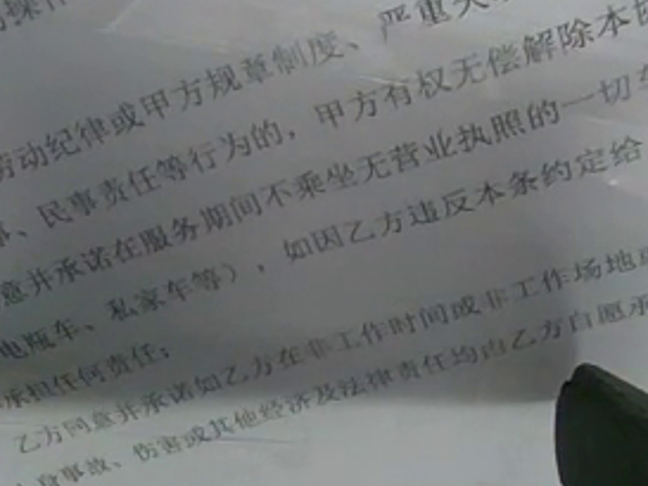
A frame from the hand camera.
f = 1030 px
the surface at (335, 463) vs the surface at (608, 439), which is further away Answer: surface at (335, 463)
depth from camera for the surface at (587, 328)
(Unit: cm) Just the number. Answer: 14.8
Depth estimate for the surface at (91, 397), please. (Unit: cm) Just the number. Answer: 14.9
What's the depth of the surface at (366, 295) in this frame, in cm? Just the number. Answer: 14.2
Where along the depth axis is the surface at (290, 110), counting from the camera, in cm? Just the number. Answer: 12.5
